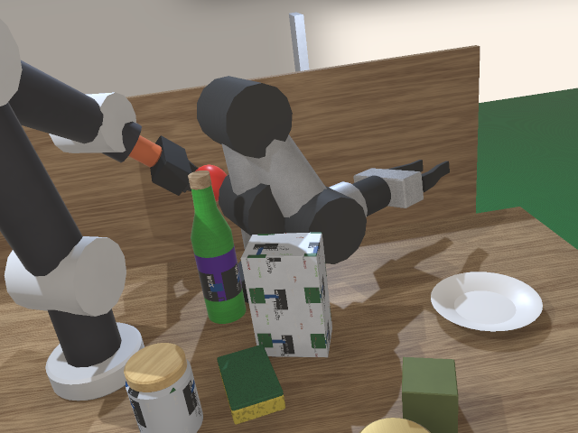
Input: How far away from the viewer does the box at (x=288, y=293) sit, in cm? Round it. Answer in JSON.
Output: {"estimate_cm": 66}
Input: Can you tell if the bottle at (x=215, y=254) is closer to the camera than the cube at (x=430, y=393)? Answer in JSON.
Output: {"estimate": false}
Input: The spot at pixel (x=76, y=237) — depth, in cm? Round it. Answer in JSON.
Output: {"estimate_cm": 63}
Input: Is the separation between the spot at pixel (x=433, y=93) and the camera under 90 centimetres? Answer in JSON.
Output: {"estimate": false}
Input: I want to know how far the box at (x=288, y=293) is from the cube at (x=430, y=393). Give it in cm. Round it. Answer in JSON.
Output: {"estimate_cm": 21}
